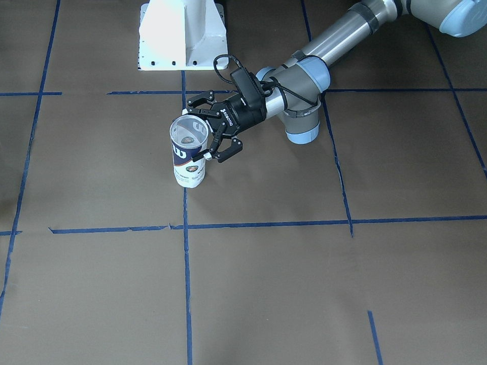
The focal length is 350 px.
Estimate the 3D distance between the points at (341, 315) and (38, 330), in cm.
64.5
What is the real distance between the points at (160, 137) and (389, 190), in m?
0.608
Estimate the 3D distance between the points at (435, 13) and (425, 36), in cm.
47.9
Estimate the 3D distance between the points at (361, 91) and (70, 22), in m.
0.904
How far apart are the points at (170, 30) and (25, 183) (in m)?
0.569
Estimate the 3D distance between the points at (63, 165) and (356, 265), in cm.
75.3
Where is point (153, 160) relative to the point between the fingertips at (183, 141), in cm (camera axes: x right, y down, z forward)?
-9.1, 2.7, 18.4
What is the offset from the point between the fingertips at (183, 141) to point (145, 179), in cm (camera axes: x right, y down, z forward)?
-10.7, 7.7, 16.1
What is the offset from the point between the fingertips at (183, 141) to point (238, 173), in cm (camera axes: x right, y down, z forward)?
12.8, 6.0, 17.5
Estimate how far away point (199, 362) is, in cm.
72.0
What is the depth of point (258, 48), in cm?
107.4
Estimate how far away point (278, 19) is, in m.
1.132
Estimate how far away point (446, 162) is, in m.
0.942
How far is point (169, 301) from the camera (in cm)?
76.5
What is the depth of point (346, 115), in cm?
99.3
